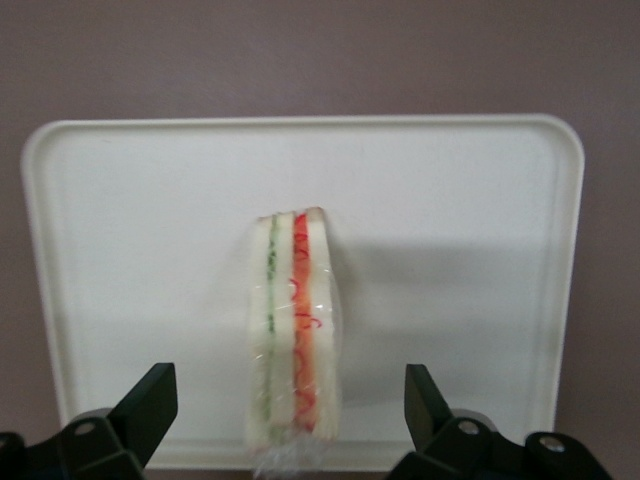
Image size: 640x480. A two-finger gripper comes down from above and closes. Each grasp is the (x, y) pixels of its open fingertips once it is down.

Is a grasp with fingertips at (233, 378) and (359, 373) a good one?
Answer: Yes

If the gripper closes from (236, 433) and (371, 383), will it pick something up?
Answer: Yes

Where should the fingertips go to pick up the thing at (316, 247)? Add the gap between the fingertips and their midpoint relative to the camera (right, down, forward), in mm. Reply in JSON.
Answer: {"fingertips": [[234, 327], [353, 316]], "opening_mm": 73, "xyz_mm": [-18, 46, 233]}

